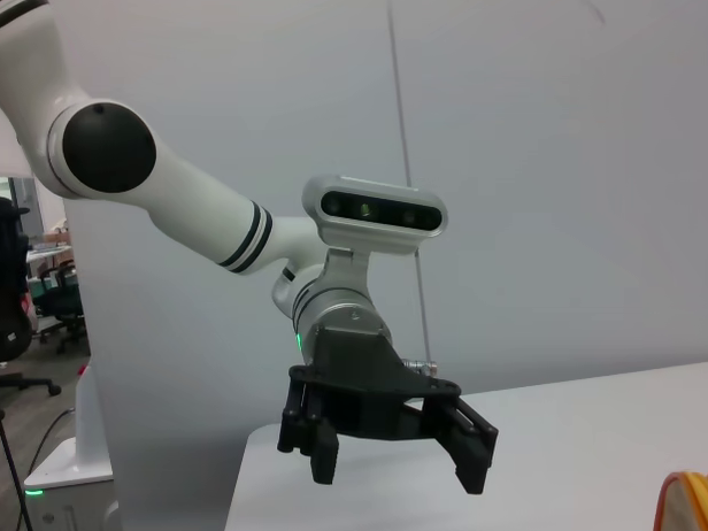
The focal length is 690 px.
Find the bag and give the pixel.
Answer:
(693, 510)

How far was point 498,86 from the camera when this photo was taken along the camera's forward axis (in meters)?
0.860

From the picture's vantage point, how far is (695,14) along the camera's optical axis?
2.758ft

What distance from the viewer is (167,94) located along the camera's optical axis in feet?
2.801

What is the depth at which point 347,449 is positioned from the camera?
73.2 cm

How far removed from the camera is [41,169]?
0.461 metres

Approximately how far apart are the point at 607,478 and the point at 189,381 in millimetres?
520

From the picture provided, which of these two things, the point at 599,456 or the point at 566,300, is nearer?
the point at 599,456

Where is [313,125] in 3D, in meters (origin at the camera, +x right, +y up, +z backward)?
(-0.051, 0.174, -0.867)

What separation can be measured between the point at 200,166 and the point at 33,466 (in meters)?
2.186

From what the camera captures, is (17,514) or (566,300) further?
(17,514)

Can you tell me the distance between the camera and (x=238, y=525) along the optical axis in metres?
0.595

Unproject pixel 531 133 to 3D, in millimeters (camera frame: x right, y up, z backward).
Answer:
(220, 164, -868)

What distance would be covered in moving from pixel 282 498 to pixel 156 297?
1.137 feet

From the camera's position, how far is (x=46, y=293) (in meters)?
4.784

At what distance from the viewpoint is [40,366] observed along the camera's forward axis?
14.075 feet

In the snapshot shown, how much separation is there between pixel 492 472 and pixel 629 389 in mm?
271

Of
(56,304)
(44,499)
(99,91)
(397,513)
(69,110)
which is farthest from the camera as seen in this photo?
(56,304)
